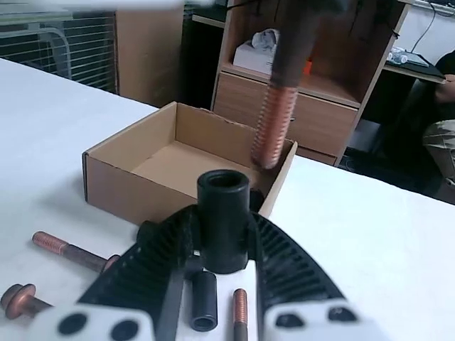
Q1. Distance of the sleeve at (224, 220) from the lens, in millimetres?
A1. The sleeve at (224, 220) lies at roughly 118 millimetres from the camera.

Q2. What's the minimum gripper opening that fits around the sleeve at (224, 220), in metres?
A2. To grasp the sleeve at (224, 220), the gripper must open about 0.022 metres.

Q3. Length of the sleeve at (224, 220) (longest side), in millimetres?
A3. Measured end to end, the sleeve at (224, 220) is approximately 42 millimetres.

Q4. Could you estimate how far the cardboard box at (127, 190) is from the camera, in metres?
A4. The camera sees the cardboard box at (127, 190) at a depth of 0.255 metres.

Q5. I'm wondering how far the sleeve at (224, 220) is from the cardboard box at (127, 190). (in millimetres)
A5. The segment joining the cardboard box at (127, 190) and the sleeve at (224, 220) has a length of 160 millimetres.

